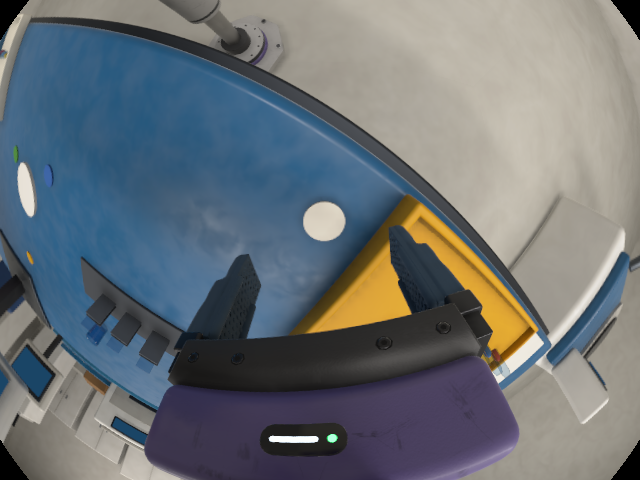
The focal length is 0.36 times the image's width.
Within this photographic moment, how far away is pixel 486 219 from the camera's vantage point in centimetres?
113.5

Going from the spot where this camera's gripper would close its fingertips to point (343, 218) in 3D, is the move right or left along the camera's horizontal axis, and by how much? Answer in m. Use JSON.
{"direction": "right", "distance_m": 0.022}

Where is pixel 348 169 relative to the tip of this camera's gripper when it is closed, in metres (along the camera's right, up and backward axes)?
(0.025, 0.076, -0.045)

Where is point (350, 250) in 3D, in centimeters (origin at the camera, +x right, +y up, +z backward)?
(3.2, -1.1, -23.5)

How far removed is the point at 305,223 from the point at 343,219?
37mm

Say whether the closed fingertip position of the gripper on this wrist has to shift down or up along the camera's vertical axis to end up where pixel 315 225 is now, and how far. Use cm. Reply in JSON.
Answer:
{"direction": "up", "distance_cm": 2.6}

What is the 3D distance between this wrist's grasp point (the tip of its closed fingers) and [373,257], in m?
0.07

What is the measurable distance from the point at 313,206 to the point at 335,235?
0.120 ft

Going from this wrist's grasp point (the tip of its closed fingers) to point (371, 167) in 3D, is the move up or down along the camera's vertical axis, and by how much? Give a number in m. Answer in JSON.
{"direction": "up", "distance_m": 0.079}

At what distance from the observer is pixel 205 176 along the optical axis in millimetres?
198

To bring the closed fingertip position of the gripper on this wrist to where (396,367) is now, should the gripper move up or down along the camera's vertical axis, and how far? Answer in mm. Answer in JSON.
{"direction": "down", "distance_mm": 19}

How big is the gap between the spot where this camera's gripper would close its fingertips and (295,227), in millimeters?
78

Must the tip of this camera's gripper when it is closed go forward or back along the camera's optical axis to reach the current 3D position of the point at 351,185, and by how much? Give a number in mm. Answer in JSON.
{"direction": "forward", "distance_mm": 52}

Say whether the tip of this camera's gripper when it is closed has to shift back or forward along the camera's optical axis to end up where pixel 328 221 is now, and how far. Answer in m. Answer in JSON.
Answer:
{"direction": "forward", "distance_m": 0.063}

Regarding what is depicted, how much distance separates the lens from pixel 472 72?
769 mm

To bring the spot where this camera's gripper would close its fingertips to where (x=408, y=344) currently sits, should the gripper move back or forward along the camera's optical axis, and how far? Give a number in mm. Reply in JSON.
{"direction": "back", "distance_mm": 100}

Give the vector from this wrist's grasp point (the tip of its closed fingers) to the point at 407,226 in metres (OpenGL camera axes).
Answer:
(0.075, 0.024, -0.032)

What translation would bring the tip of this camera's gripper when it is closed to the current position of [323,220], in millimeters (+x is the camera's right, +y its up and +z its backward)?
(3, 31, -63)

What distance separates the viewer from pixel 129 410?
184.8cm

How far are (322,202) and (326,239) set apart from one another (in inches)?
1.50
